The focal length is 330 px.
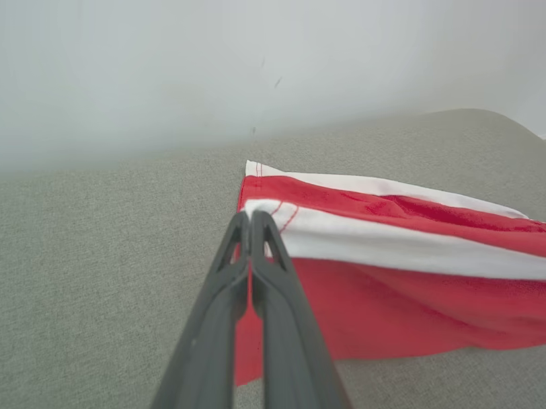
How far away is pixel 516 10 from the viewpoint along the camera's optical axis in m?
0.642

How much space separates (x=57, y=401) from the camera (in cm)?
18.2

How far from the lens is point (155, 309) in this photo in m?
0.227

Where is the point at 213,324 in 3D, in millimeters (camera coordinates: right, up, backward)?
(-12, -25, -69)

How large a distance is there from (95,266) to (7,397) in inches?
3.58

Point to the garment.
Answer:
(421,256)

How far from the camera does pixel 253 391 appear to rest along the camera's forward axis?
20.6 cm

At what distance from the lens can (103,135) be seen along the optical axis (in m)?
0.443

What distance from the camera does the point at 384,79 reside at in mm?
617

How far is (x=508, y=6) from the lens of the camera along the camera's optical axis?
62.3 cm

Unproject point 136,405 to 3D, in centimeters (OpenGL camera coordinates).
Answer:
(-7.9, -11.7, -18.9)

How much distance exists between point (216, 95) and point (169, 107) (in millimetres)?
71

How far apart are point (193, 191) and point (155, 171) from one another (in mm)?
54

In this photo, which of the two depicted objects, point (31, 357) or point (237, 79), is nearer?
point (31, 357)

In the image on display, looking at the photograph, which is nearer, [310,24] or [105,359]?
[105,359]

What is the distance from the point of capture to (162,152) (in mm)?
509

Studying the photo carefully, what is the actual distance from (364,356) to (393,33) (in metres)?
0.513

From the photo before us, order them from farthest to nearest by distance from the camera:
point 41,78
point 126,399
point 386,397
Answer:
point 41,78 > point 386,397 > point 126,399
